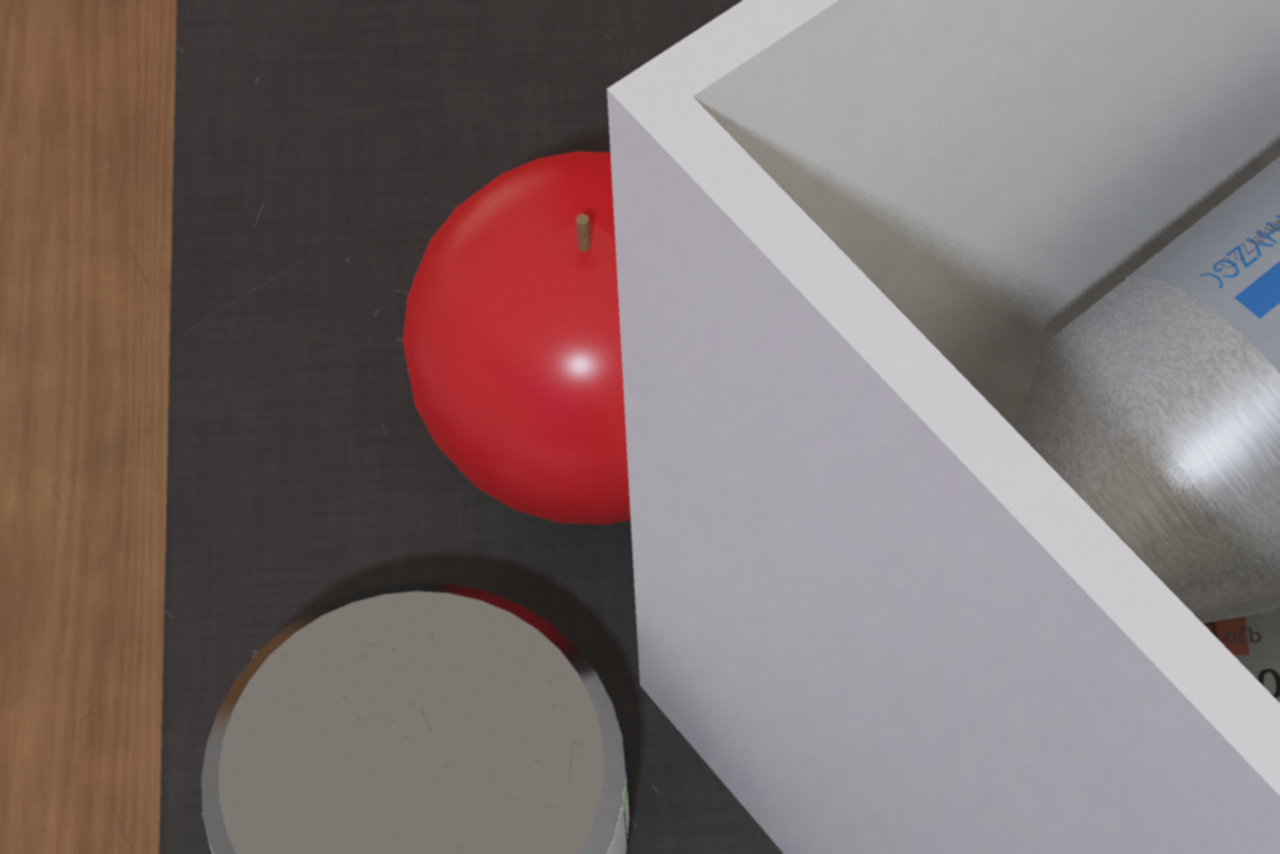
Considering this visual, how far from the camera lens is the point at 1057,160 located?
0.56 meters

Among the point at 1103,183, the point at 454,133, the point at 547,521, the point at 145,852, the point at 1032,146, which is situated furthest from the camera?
the point at 145,852

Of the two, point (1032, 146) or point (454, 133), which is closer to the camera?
point (1032, 146)

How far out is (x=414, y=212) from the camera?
70.0cm

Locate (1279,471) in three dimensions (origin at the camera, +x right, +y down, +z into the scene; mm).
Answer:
(117, 8, 547)

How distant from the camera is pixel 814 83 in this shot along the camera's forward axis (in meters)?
0.47

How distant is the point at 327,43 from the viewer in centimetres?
72.4

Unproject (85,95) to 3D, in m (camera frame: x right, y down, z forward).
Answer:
(-0.329, -0.197, 1.776)

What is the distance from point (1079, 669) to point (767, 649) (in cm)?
12.8

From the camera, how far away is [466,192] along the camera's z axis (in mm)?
703

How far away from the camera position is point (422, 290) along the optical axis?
624 millimetres

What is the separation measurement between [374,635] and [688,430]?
124 millimetres

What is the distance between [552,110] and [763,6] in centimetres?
26.2

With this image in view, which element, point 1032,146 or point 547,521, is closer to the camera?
point 1032,146

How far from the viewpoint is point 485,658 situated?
606 mm

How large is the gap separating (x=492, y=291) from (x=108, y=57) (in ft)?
4.04

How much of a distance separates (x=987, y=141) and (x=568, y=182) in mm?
118

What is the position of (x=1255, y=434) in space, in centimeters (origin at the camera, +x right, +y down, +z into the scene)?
(11.2, 0.1, 54.5)

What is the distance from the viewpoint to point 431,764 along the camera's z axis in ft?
1.95

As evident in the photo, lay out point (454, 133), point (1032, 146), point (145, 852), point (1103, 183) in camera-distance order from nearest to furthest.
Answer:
point (1032, 146)
point (1103, 183)
point (454, 133)
point (145, 852)

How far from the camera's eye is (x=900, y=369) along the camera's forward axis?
424mm

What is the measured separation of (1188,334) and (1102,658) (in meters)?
0.15
